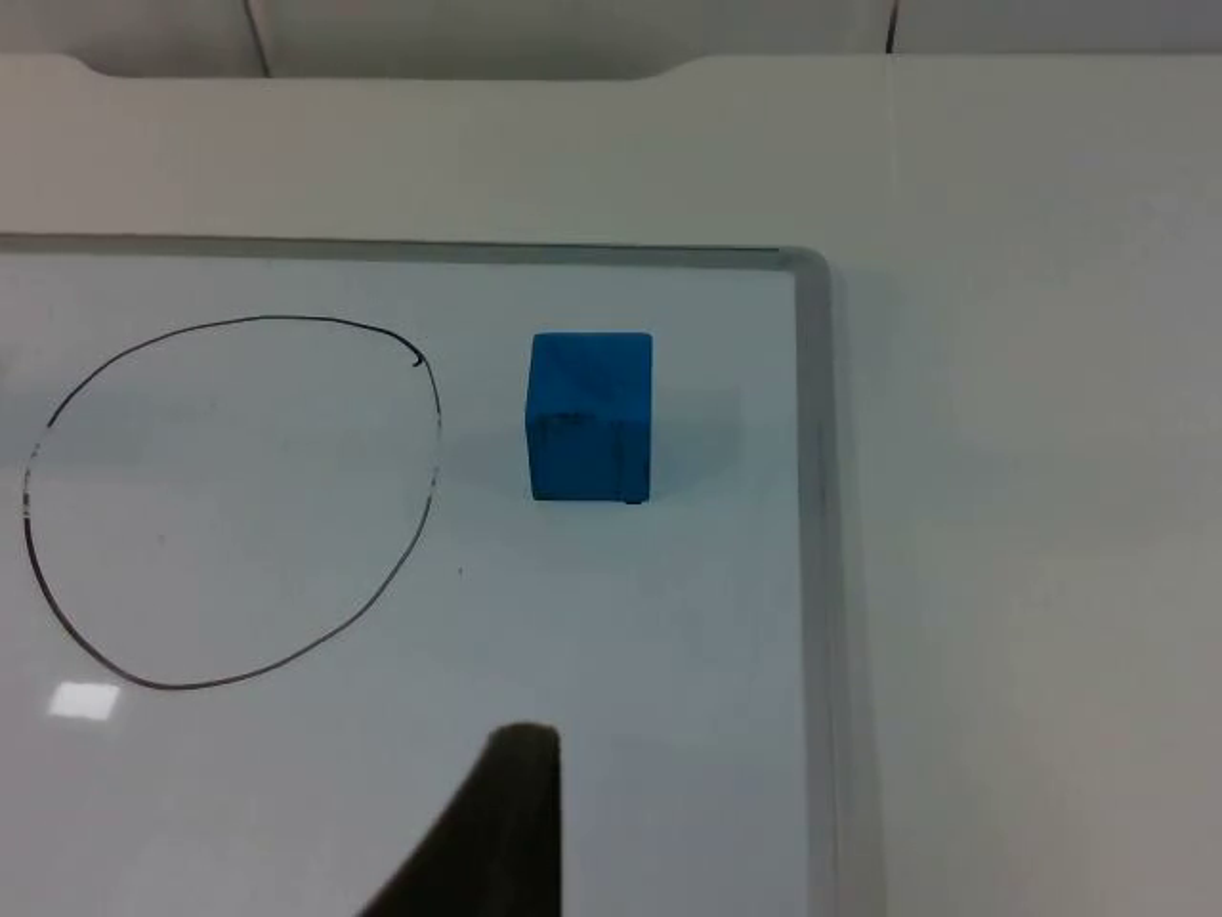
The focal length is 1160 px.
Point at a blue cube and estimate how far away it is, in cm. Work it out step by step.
Pixel: (589, 419)
Opposite edges: (589, 333), (589, 501)
Apparent size = 501 - 333 = 168 px
True size ≈ 6.9 cm
Depth = focal length · true size / apparent size = 1160 · 6.9 / 168 = 47.6 cm
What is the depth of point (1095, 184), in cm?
62.1
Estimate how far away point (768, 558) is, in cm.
46.3
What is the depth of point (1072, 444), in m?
0.50
